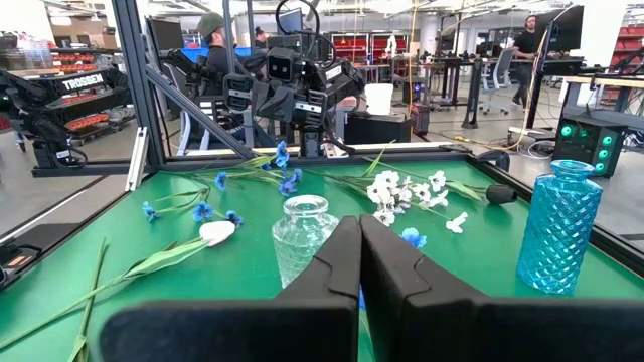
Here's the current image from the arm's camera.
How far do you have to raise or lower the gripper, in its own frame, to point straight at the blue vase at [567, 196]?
6.6 centimetres down
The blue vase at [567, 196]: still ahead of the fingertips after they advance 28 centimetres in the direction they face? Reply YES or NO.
NO
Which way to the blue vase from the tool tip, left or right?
right
